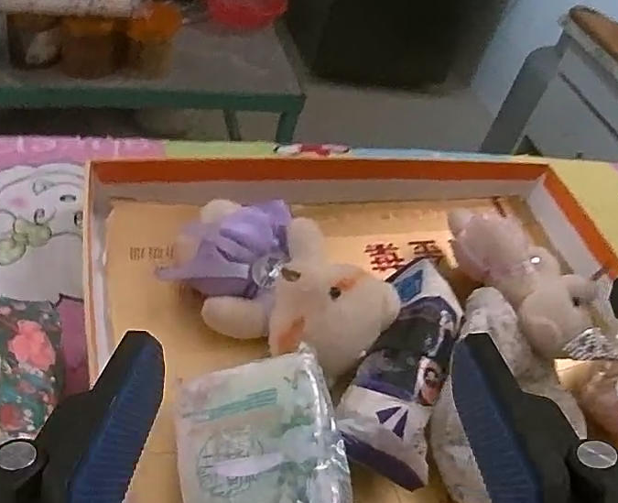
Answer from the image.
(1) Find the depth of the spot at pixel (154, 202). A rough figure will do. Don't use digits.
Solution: twenty-nine centimetres
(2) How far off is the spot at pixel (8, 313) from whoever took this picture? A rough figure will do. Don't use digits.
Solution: seventeen centimetres
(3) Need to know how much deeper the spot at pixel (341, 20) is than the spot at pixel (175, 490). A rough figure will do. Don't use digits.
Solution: one hundred sixty-five centimetres
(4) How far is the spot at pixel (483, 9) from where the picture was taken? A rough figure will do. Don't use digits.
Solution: one hundred ninety-seven centimetres
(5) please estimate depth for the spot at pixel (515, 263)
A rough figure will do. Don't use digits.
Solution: twenty-seven centimetres
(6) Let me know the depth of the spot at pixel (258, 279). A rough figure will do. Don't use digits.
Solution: twenty-five centimetres
